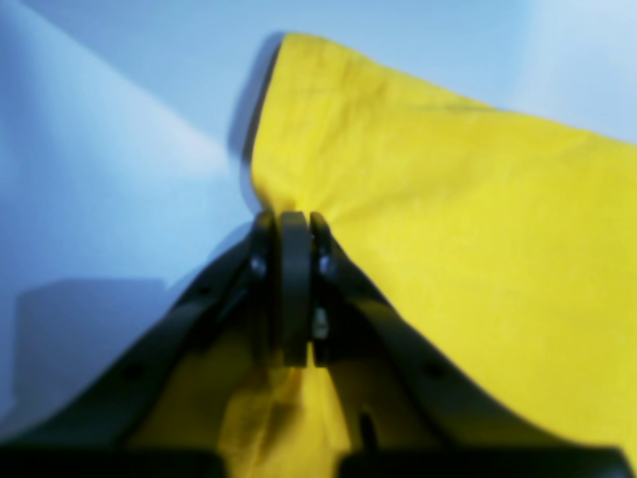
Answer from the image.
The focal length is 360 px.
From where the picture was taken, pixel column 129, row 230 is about 12.4cm away.
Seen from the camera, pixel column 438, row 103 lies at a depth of 14.4cm.
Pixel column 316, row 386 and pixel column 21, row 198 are 12.4cm apart.
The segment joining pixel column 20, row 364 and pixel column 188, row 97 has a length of 11.2cm.
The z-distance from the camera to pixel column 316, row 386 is 11.4cm.
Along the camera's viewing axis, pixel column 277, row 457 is 10.9cm out.
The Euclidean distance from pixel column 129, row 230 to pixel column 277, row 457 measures 9.1cm.
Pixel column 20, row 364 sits 11.2cm from the camera.
